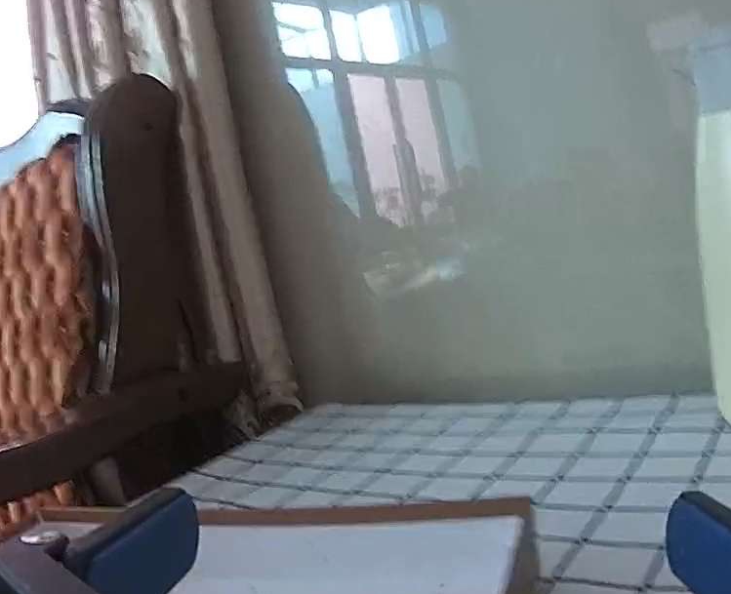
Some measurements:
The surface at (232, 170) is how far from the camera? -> 798 millimeters
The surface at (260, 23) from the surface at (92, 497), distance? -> 544 millimeters
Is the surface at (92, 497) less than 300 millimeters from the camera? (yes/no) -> No
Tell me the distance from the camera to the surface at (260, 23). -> 782 millimeters
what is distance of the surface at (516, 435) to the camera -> 552 millimeters
